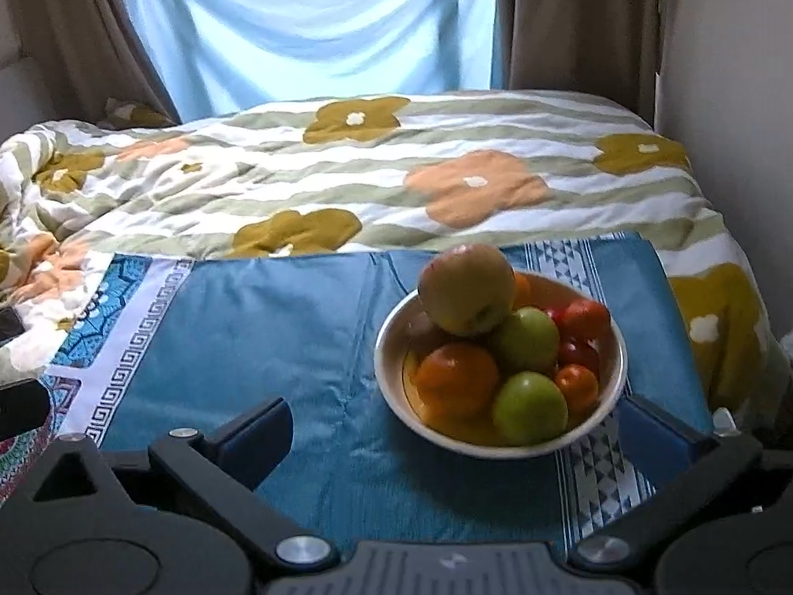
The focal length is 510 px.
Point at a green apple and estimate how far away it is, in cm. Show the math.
Pixel: (530, 405)
Opposite edges: (495, 425), (561, 393)
Apparent span = sqrt((561 - 495)**2 + (425 - 393)**2) = 73 px
Actual span ~ 5.1 cm
Depth = focal length * actual span / apparent span = 510 * 5.1 / 73 = 35.6 cm
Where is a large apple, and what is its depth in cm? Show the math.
Pixel: (465, 290)
Opposite edges: (424, 311), (512, 270)
Apparent span = sqrt((512 - 424)**2 + (311 - 270)**2) = 97 px
Actual span ~ 7.2 cm
Depth = focal length * actual span / apparent span = 510 * 7.2 / 97 = 37.9 cm
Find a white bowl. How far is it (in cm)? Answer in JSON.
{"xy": [393, 343], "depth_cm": 42.7}
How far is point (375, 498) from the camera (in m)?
0.34
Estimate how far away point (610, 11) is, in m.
1.37
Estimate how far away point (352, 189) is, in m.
1.04
